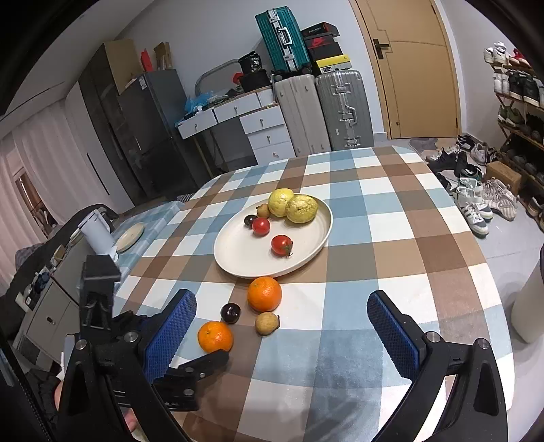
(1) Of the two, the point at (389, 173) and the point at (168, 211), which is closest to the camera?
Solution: The point at (389, 173).
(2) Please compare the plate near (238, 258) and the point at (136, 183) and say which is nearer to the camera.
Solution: The plate near (238, 258).
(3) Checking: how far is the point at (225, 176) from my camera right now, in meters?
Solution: 0.78 metres.
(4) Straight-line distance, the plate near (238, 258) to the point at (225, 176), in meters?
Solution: 0.51 metres.
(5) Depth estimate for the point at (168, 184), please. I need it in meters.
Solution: 2.62 metres.
